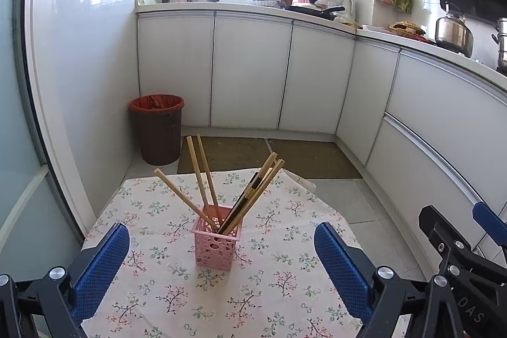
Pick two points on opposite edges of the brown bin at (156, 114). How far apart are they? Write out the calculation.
Real size ≈ 22.9 cm
Opposite edges: (133, 129), (180, 129)
Apparent size = 180 - 133 = 47 px
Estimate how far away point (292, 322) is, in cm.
30.2
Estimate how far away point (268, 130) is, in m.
1.358
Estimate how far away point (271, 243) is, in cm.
45.3
